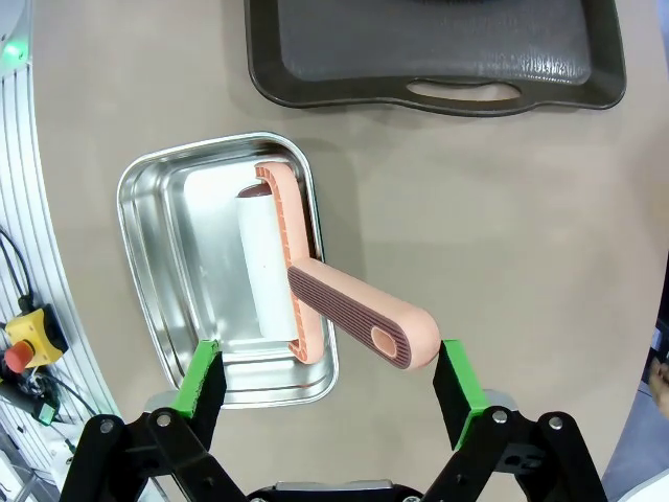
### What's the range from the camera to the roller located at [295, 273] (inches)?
It's roughly 8.4 inches from the lens.

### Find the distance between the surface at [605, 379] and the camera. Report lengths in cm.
The depth is 32.1 centimetres.

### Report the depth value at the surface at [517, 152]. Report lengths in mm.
The surface at [517, 152] sits about 260 millimetres away.

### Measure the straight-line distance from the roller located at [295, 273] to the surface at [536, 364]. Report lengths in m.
Around 0.251 metres.

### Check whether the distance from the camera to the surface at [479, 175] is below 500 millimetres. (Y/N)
Y

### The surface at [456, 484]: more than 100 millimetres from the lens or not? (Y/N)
N

